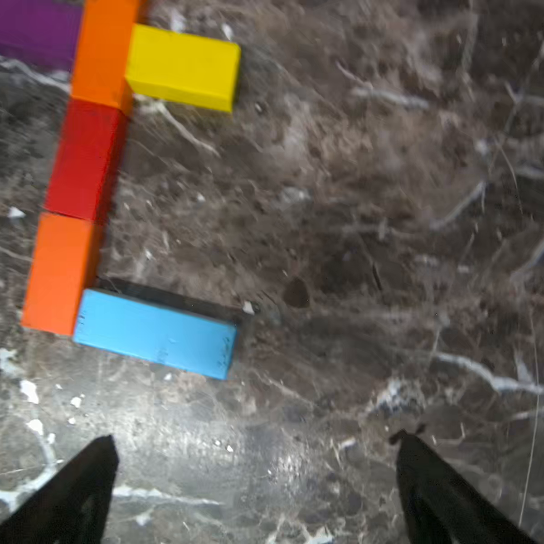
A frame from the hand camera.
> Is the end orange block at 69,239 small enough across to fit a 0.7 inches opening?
nope
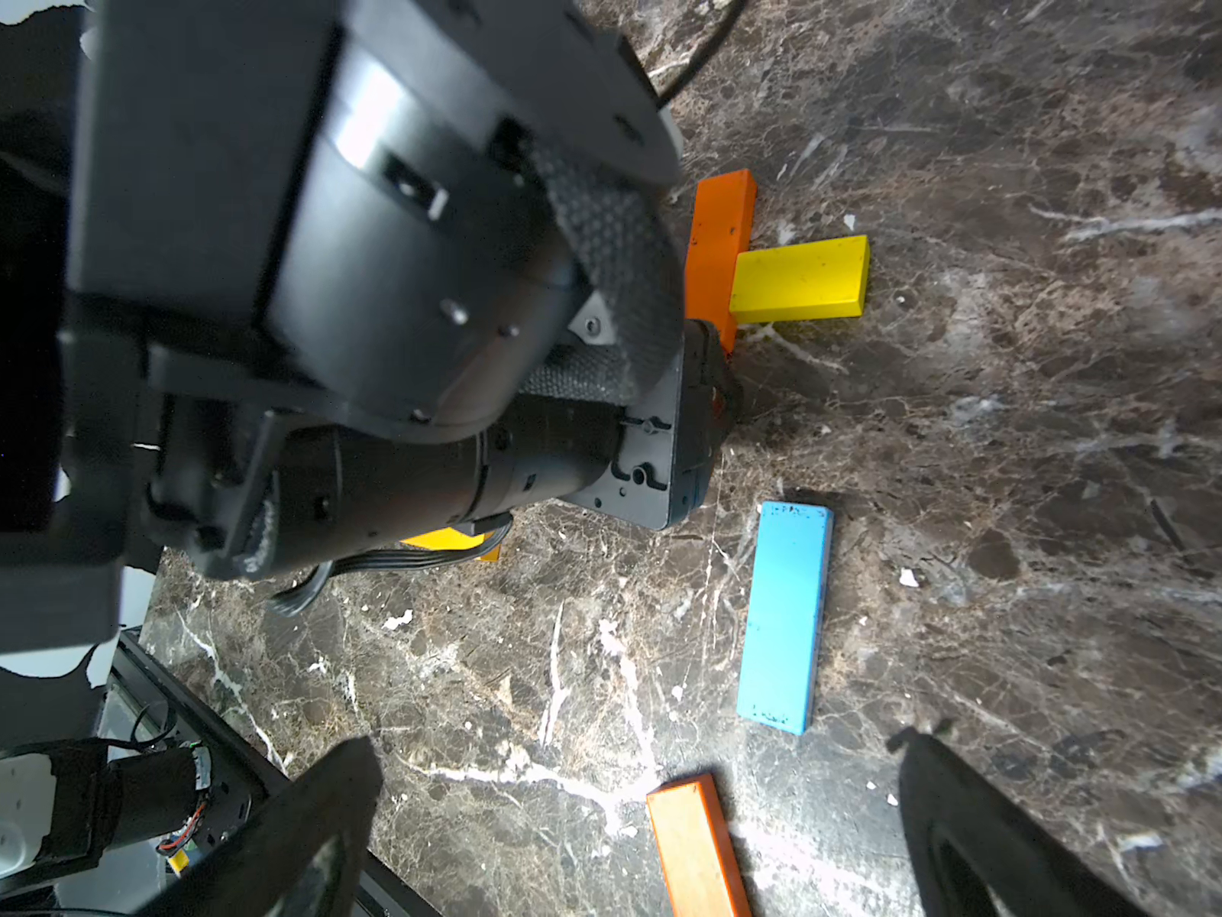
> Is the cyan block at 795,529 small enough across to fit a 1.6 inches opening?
yep
